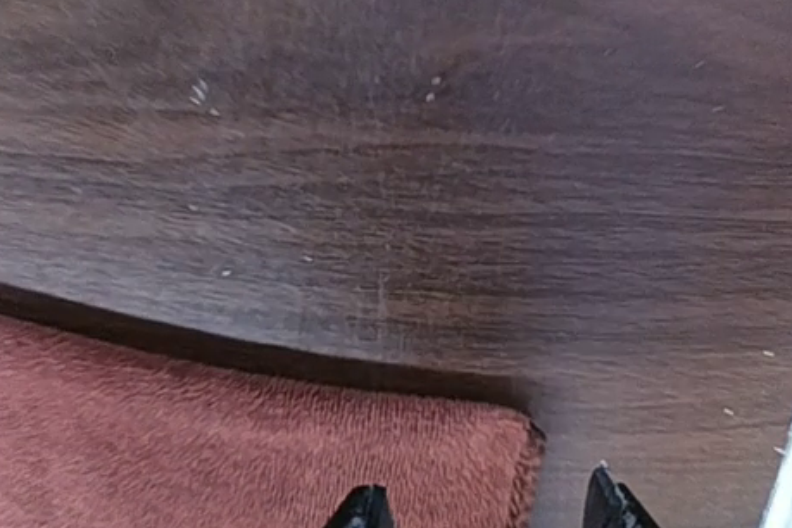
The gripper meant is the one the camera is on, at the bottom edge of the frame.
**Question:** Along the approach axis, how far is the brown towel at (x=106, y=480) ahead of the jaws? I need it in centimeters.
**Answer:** 1.8 cm

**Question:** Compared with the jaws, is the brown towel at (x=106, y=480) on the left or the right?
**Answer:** left

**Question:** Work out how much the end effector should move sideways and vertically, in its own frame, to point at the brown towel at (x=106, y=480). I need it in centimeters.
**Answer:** left 10.1 cm / down 3.0 cm

